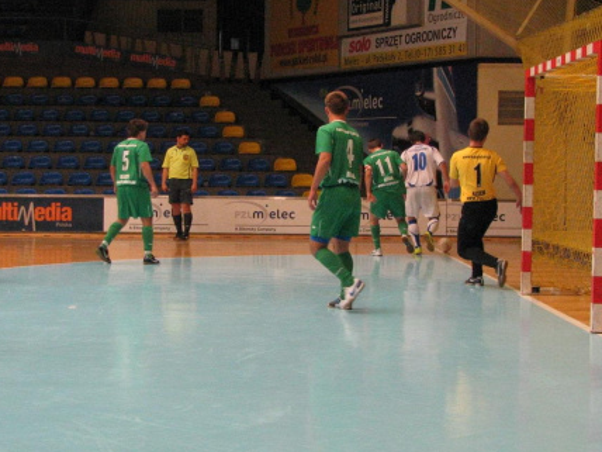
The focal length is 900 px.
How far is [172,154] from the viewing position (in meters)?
17.4

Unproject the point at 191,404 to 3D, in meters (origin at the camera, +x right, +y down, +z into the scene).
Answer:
(-0.57, 0.94, 4.77)

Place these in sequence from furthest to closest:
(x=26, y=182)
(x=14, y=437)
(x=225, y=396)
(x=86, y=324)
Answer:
1. (x=26, y=182)
2. (x=86, y=324)
3. (x=225, y=396)
4. (x=14, y=437)

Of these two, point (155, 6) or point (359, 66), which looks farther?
point (155, 6)

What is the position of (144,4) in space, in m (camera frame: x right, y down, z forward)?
(-5.02, -7.08, 29.14)

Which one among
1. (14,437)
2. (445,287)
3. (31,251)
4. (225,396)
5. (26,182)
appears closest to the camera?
(14,437)

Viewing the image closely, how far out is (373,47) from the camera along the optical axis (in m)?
22.4

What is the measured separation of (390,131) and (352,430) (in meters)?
18.0

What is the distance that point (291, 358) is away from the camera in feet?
19.7

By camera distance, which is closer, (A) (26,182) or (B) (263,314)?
(B) (263,314)

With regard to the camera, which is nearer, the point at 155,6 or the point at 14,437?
the point at 14,437

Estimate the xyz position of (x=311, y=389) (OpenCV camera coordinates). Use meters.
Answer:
(0.06, 0.92, 5.12)

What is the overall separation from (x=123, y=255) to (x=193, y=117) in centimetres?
987

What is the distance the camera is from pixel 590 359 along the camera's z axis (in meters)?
6.06

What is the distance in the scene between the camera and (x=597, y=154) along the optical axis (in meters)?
7.16

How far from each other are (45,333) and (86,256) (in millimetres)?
6803

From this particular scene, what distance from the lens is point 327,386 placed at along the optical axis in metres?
5.18

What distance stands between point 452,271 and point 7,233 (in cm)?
1050

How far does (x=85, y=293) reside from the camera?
9.30 m

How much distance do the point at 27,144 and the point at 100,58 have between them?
196 inches

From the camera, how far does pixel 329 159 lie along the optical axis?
309 inches

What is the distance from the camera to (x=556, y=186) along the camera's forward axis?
1220cm

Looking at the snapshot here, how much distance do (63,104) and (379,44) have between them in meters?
8.34
